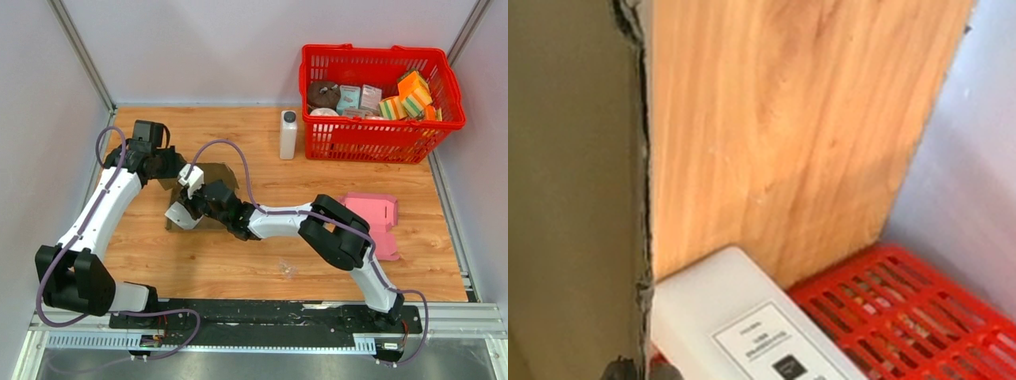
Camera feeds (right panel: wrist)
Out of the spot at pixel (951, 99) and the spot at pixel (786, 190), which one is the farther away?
spot at pixel (951, 99)
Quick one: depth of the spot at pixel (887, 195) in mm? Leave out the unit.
647
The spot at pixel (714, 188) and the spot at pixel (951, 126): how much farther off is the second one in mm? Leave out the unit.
154
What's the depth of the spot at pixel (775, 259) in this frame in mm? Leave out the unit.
587
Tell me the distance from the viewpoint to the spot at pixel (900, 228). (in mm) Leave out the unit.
690
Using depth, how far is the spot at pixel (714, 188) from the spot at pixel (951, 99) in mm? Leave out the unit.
225
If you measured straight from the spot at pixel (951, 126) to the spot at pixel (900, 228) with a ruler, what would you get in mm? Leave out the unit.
103
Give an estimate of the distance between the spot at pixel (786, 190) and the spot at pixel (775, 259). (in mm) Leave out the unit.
74
